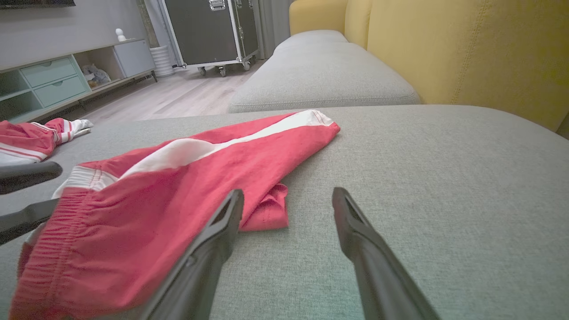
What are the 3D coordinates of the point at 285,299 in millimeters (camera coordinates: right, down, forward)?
(1, 82, 145)

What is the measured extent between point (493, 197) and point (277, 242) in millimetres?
200

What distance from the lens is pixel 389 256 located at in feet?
0.236

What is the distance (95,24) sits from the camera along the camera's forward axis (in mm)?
2275

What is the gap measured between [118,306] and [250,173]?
13.1cm

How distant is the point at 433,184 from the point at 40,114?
2.419 meters

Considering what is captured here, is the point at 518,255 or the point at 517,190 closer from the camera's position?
the point at 518,255

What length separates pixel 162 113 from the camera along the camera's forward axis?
1.721 m

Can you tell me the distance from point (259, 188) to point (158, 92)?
2.655 metres

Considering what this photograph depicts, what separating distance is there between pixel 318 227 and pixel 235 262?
2.82 inches

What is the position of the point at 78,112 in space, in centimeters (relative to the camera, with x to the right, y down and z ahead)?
(-197.1, -62.3, 202.7)

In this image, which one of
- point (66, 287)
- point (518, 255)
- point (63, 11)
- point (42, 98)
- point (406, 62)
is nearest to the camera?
point (66, 287)

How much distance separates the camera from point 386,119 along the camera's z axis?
343mm

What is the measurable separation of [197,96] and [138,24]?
1944 mm

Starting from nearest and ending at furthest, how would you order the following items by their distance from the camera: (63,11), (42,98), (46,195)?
(46,195)
(42,98)
(63,11)

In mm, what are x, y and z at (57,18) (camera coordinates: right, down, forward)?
(-2137, -1496, 1903)

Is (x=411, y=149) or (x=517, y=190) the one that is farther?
(x=411, y=149)

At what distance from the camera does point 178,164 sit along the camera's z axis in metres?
0.205

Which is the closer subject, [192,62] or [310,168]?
[310,168]

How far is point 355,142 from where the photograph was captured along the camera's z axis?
11.20 inches

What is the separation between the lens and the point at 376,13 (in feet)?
3.786

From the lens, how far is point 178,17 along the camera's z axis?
88.58 inches

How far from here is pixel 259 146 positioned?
9.31 inches
